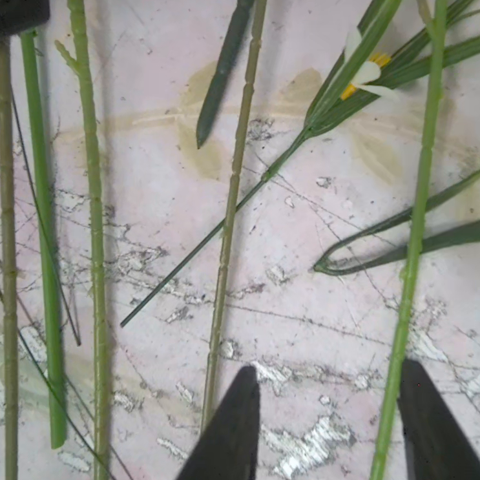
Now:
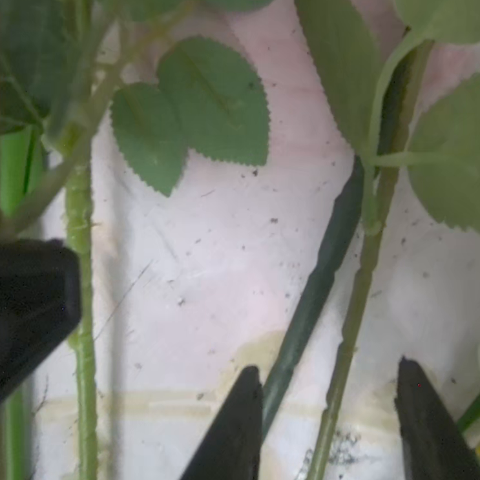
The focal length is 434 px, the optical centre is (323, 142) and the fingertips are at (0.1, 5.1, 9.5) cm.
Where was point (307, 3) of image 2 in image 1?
out of view
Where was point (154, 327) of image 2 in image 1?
[132, 71]
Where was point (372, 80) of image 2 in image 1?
out of view
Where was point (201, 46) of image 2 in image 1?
out of view
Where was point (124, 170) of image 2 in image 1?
out of view
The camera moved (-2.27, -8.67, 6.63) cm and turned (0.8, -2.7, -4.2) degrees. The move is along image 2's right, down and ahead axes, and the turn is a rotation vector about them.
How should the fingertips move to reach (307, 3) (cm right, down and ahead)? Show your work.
Match in image 1: out of view, so can't triangulate
Estimated depth ≈ 11.6 cm
Right of the camera ≈ -0.4 cm
Down from the camera ≈ -3.5 cm
From the fingertips = (right, down, depth) - fingertips = (-0.4, -3.5, 11.6) - (0.1, 5.1, 9.5) = (-0.5, -8.6, 2.1) cm
Between the fingers? no
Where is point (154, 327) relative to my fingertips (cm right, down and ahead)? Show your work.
Match in image 1: (132, 71)
Lens distortion: small
Corrected for the turn = (132, 71) rotated by (-0.8, 2.7, 4.2) degrees = (162, 66)
Disparity in y = 66 - 327 = -261 px
Pixels from centre = 66 - 142 = -76 px
Depth = (focal length × move down - pixels from centre × move ahead) / disparity = (434 × (-8.67) - (-76) × 6.63) / (-261) = (-3762.78 - (-503.88)) / (-261) = -3258.9 / (-261) = 12.5 cm
Right of the camera ≈ -4.9 cm
Down from the camera ≈ 5.0 cm
From the fingertips = (right, down, depth) - fingertips = (-4.9, 5.0, 12.5) - (0.1, 5.1, 9.5) = (-5.0, -0.1, 3.0) cm
Between the fingers? no
